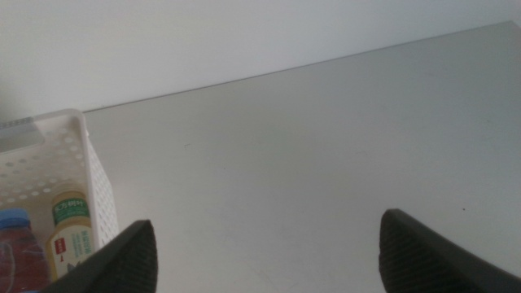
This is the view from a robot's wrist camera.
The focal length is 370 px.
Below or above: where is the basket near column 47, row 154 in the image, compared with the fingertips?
above
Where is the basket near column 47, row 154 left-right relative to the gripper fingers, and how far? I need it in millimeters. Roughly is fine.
left 259 mm
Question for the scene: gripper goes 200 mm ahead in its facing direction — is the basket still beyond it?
yes
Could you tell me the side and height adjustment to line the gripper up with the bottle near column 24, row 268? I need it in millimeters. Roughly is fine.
left 227 mm and down 161 mm
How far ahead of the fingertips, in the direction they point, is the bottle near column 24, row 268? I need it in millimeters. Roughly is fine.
186 mm
